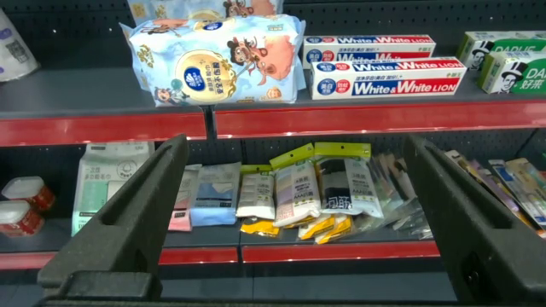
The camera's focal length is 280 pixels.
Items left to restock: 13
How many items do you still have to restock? I still have 13 items to restock.
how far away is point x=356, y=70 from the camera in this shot around 15.1 inches
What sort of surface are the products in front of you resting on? They are on dark shelves with red front edges.
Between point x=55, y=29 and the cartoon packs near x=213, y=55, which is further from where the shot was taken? point x=55, y=29
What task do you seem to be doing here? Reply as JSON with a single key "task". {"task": "picking or arranging products on store shelves"}
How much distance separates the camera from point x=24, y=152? around 33.6 inches
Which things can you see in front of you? I can see cartoon-printed packs, White Lion toothpaste boxes, green and white boxes, hanging-style pouches, red-brown tubs with pale lids, and my dark gripper fingers.
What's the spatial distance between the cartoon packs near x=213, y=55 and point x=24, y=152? around 33.0 inches
